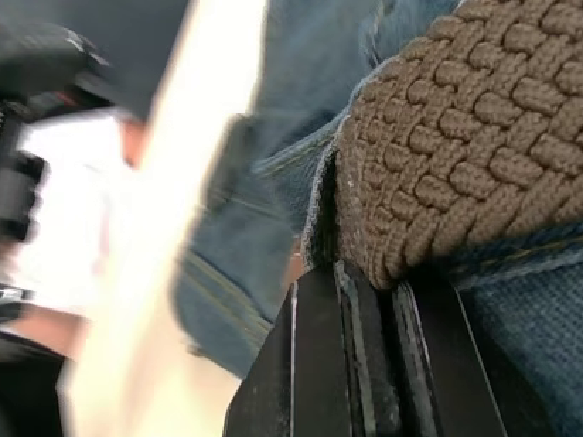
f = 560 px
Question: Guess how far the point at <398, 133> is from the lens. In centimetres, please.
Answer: 8.2 cm

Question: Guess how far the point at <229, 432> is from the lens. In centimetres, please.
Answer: 6.3 cm

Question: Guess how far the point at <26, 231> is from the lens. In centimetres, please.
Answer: 21.3 cm

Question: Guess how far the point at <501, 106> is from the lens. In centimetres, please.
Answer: 7.0 cm

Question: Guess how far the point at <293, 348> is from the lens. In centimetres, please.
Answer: 6.8 cm

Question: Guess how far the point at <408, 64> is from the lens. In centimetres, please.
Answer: 8.7 cm

